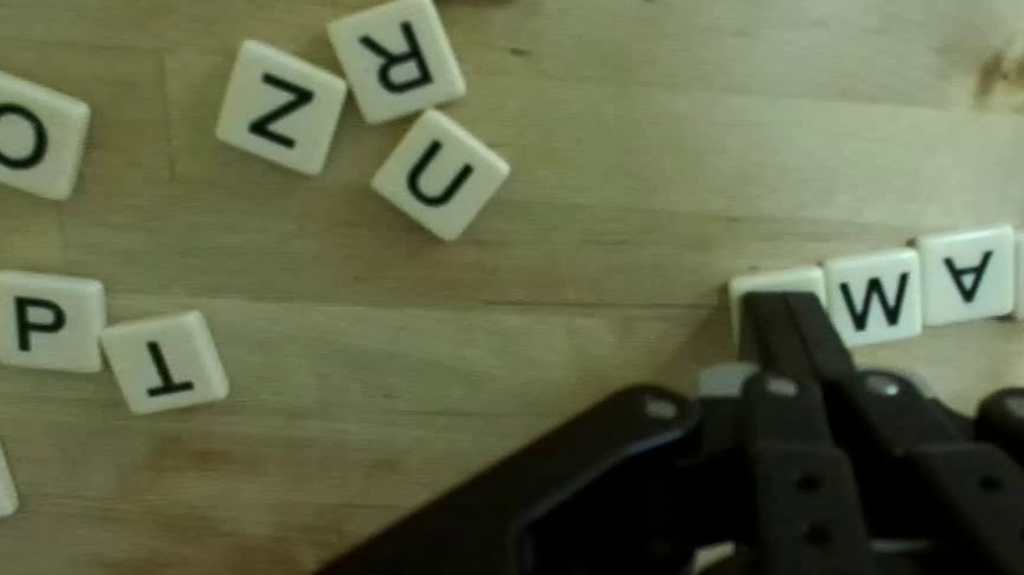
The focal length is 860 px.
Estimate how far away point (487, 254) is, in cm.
16.6
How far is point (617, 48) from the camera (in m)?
0.155
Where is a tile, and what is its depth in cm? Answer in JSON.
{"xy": [443, 173], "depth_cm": 15.6}
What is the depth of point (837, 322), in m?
0.173
